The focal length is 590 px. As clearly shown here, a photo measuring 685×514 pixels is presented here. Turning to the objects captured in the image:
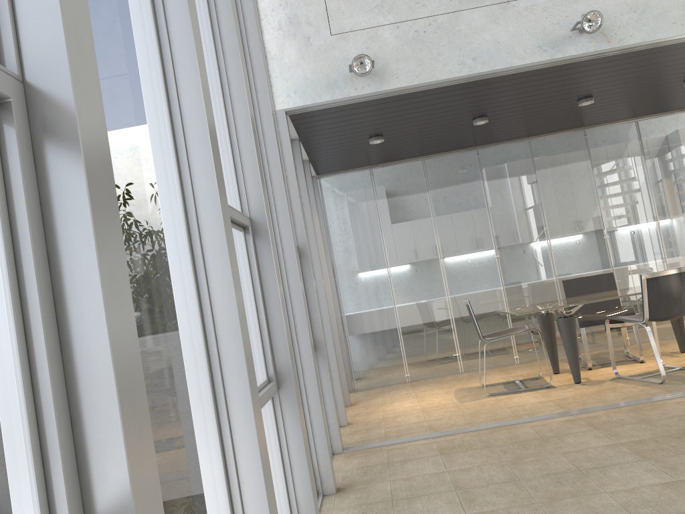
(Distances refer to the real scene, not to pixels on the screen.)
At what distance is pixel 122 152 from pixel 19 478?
0.83 metres

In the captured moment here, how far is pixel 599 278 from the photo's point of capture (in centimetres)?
661

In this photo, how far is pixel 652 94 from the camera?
244 inches

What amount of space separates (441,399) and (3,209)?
5.41 m

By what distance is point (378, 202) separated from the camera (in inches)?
289

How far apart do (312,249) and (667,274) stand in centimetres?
306

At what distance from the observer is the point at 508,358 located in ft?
23.5

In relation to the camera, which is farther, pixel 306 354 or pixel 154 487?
pixel 306 354

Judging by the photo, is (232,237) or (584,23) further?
(584,23)

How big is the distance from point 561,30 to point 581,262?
3.40 m

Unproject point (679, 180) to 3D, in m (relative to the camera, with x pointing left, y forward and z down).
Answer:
(-4.10, 7.22, -0.93)

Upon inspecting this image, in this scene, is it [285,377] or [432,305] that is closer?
[285,377]

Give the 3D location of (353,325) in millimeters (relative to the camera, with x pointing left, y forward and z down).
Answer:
(-136, 7317, 846)

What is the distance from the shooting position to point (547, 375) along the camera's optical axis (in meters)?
6.13

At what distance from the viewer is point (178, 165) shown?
1870 mm

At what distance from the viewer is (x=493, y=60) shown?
15.2 feet

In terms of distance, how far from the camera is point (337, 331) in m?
6.38

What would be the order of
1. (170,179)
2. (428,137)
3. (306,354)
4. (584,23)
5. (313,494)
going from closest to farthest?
(170,179) < (313,494) < (306,354) < (584,23) < (428,137)

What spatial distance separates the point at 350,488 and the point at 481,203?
4516mm

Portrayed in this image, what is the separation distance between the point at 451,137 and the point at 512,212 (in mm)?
1372

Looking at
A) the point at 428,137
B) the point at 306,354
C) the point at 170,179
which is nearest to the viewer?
the point at 170,179

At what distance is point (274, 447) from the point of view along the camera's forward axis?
8.55 feet

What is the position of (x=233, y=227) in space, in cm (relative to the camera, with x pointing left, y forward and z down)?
(47, 255, -12)
